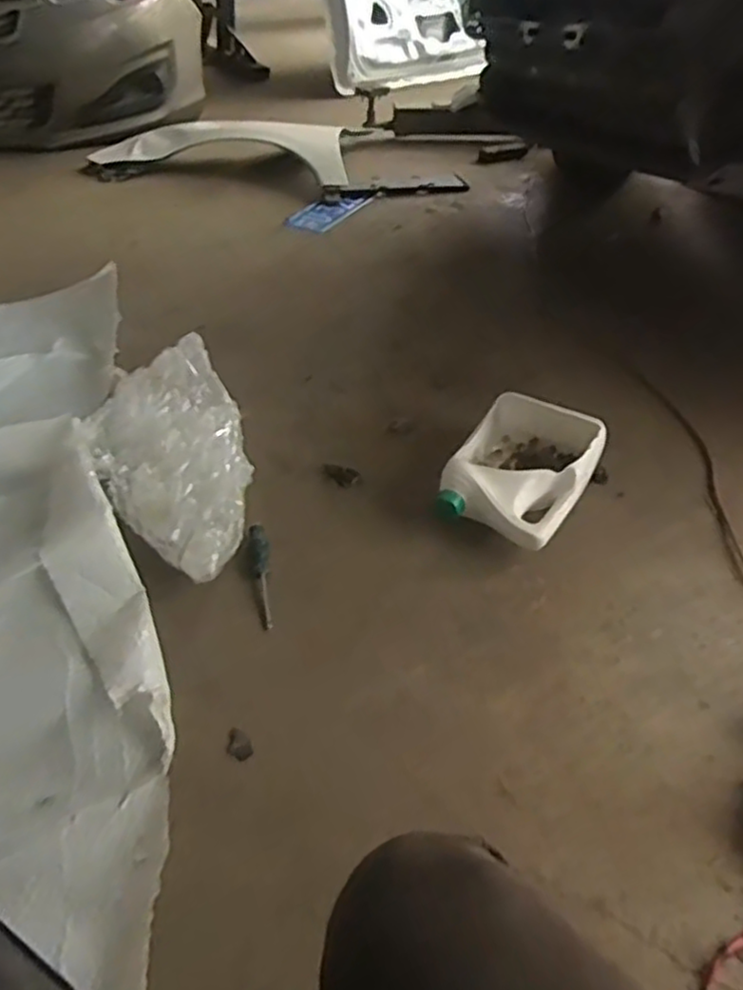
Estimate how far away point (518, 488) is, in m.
1.15
